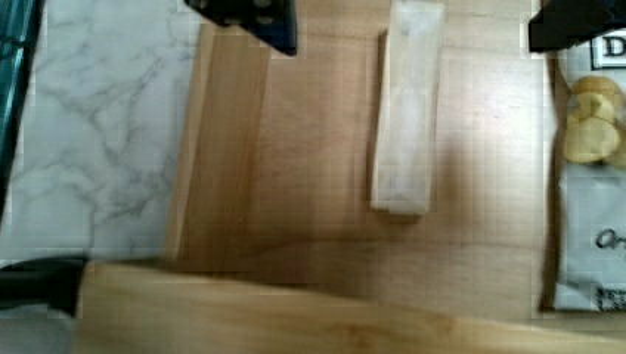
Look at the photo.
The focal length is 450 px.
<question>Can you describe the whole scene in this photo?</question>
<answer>The camera looks down into a wooden drawer or tray holding a long, pale rectangular object, with a printed snack bag at the right. A marble-patterned surface is at the left, and a wooden edge runs along the bottom. Dark gripper parts show at the top.</answer>
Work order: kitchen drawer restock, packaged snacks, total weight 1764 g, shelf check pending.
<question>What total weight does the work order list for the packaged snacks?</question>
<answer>1764 g</answer>
<question>what is distance between the wooden tray @ (222, 148) and point (59, 95)</question>
<answer>20.0 centimetres</answer>
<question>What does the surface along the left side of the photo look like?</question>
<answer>It is a pale white and grey surface with marble-like veining.</answer>
<question>Estimate depth: the wooden tray @ (222, 148).</question>
<answer>23.5 centimetres</answer>
<question>I want to know how far point (188, 132) is from the camera.</question>
<answer>20.6 centimetres</answer>
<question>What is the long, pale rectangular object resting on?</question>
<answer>It is resting on the flat wooden bottom of a drawer or tray.</answer>
